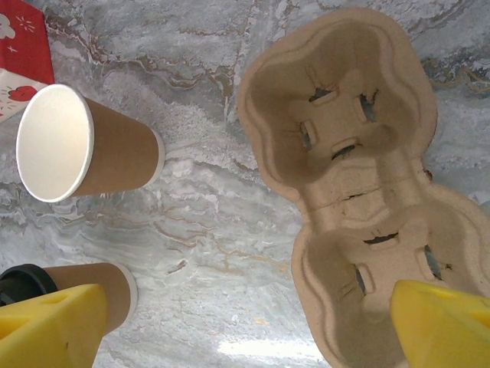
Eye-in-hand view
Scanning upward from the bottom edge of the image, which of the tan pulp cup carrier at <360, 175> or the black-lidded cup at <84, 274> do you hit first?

The black-lidded cup.

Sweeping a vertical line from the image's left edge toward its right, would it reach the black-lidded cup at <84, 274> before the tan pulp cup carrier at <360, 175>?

Yes.

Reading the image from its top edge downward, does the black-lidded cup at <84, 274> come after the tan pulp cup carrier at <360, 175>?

Yes.

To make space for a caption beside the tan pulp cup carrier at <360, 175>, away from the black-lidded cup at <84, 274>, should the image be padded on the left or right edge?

Right.

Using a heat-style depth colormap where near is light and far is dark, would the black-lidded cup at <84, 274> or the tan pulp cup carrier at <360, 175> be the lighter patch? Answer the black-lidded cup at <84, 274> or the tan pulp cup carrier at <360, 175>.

The tan pulp cup carrier.

